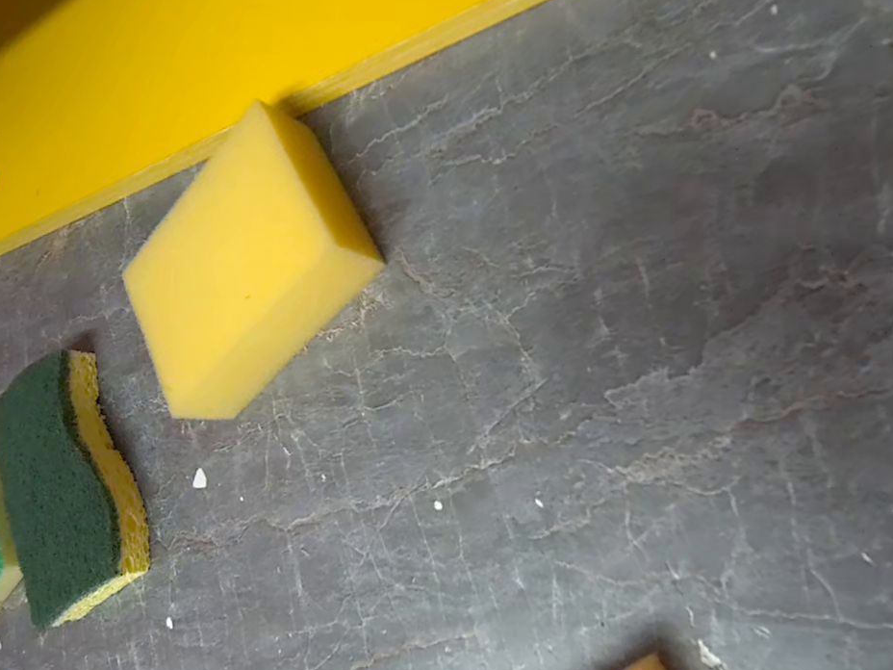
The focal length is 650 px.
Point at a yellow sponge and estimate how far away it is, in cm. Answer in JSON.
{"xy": [260, 252], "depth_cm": 23.5}
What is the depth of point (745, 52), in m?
0.185
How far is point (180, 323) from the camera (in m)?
0.253
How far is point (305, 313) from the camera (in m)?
0.241
